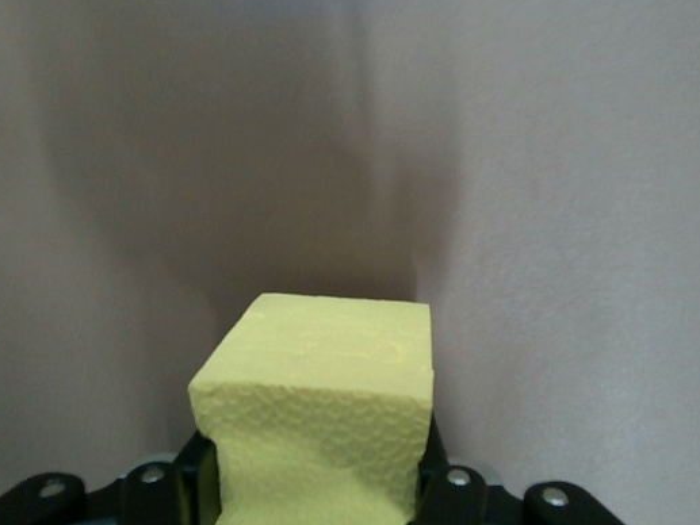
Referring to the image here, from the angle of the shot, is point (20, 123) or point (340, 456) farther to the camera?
point (20, 123)

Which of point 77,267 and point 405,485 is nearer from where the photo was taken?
point 405,485

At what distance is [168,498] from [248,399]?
25mm

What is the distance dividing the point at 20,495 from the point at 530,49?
175 mm

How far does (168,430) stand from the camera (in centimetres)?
22.3

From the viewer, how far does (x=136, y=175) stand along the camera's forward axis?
189mm

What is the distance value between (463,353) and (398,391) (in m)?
0.084

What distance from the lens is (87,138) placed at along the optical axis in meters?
0.187

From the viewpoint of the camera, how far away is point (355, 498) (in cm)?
12.5

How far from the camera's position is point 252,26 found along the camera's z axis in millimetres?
168

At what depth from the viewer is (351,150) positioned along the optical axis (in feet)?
0.581

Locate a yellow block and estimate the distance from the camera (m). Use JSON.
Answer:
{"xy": [318, 426], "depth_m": 0.121}

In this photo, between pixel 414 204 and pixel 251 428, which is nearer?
pixel 251 428

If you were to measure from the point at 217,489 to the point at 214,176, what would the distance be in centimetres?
10.3

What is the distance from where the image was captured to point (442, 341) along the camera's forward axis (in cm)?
19.5

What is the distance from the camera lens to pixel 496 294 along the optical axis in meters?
0.187

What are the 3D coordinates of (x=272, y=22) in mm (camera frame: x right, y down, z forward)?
(-25, -77, 167)

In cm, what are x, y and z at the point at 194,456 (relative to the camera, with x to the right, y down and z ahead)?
(-3.7, 4.6, 12.6)
